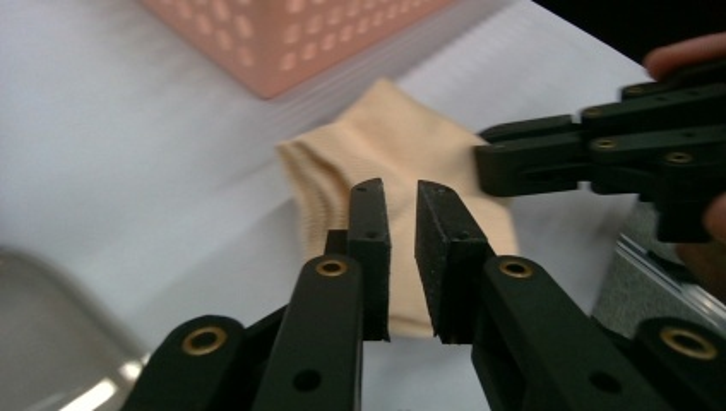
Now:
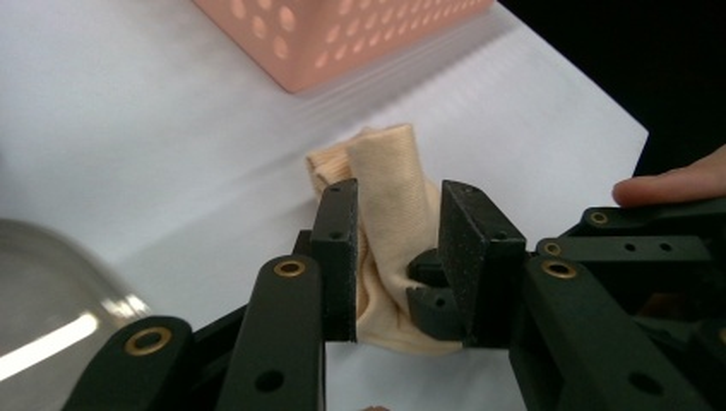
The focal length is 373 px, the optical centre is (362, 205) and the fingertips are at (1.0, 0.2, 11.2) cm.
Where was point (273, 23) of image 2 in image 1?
[234, 33]
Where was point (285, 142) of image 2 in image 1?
[261, 148]
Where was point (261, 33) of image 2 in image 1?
[227, 45]
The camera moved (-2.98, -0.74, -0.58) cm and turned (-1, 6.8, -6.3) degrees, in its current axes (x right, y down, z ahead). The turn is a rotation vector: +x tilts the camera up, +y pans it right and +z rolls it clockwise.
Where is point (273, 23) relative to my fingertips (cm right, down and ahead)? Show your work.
Same point in image 1: (234, 33)
Lens distortion: small
Corrected for the turn = (234, 33) rotated by (1, -6.8, 6.3) degrees = (202, 0)
Disparity in x = 202 − 273 = -71 px
Pixels from centre = 202 − 362 = -160 px
Depth = (focal length × move right − pixels from centre × move ahead) ÷ disparity = (373 × (-2.98) − (-160) × (-0.58)) ÷ (-71) = (-1111.54 − 92.8) ÷ (-71) = -1204.34 ÷ (-71) = 17.0 cm
Right of the camera = (x − centre x) × depth ÷ focal length = (273 − 362) × 17.0 ÷ 373 = -4.1 cm
Down from the camera = (y − centre y) × depth ÷ focal length = (23 − 205) × 17.0 ÷ 373 = -8.3 cm
From the fingertips = (right, down, depth) − fingertips = (-4.1, -8.3, 17.0) − (1.0, 0.2, 11.2) = (-5.1, -8.5, 5.8) cm
Would the fingertips close on that exact spot? no
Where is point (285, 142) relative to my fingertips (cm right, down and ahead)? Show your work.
Same point in image 1: (261, 148)
Lens distortion: small
Corrected for the turn = (261, 148) rotated by (1, -6.8, 6.3) degrees = (219, 125)
Disparity in x = 219 − 285 = -66 px
Pixels from centre = 219 − 362 = -143 px
Depth = (focal length × move right − pixels from centre × move ahead) ÷ disparity = (373 × (-2.98) − (-143) × (-0.58)) ÷ (-66) = (-1111.54 − 82.94) ÷ (-66) = -1194.48 ÷ (-66) = 18.1 cm
Right of the camera = (x − centre x) × depth ÷ focal length = (285 − 362) × 18.1 ÷ 373 = -3.7 cm
Down from the camera = (y − centre y) × depth ÷ focal length = (142 − 205) × 18.1 ÷ 373 = -3.1 cm
From the fingertips = (right, down, depth) − fingertips = (-3.7, -3.1, 18.1) − (1.0, 0.2, 11.2) = (-4.7, -3.3, 6.9) cm
Would the fingertips close on that exact spot? no
